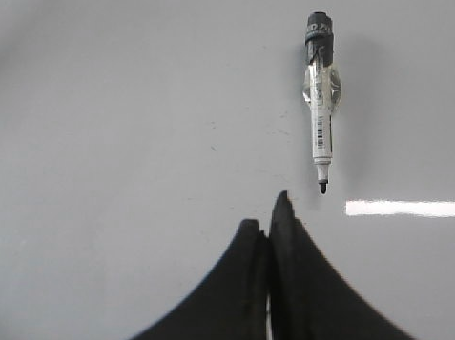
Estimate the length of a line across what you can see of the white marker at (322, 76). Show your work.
Real span ≈ 13.0 cm
Endpoints: (322, 12), (322, 192)
Apparent span = 192 − 12 = 180 px
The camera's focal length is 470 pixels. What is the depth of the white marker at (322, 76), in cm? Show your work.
Distance = focal length × real span / apparent span = 470 × 13.0 / 180 = 33.9 cm
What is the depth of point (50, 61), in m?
0.40
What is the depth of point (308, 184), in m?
0.36
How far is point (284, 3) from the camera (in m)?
0.39
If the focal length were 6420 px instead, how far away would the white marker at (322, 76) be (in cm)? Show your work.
Distance = focal length × real span / apparent span = 6420 × 13.0 / 180 = 463.7 cm
